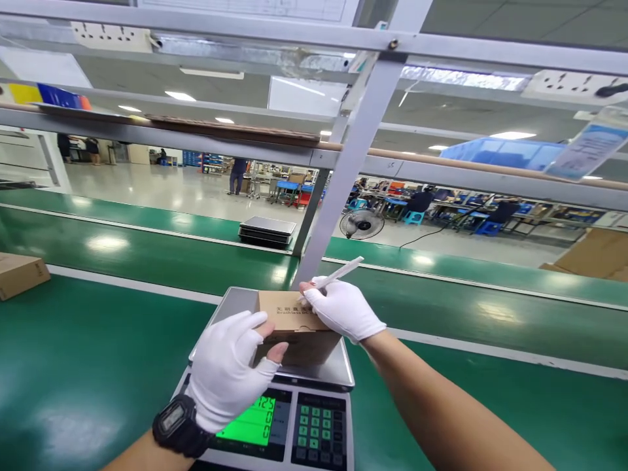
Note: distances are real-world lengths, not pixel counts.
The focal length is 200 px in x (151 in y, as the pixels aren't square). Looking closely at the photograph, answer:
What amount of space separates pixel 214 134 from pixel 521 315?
128.3 centimetres

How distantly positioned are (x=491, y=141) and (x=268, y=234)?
0.800 meters

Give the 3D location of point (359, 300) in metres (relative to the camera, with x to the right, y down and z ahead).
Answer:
(0.060, 0.118, 0.297)

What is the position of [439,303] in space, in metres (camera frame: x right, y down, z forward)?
(0.464, 0.343, 0.885)

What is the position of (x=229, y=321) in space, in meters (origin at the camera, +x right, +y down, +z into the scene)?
(-0.116, 0.157, 0.264)

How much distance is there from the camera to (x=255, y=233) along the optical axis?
3.264 ft

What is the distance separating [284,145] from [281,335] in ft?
1.398

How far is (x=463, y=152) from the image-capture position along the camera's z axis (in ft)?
1.667

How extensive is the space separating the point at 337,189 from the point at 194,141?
0.314 meters

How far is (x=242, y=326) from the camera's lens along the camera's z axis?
251mm

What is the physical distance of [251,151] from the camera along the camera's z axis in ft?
1.292

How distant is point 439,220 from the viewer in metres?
8.224

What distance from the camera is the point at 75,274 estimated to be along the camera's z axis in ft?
1.613

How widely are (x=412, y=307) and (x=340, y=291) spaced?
26.71 inches

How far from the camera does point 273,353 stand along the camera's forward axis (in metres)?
0.250

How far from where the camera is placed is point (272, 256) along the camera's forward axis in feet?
3.301

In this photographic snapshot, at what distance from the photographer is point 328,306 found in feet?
0.920
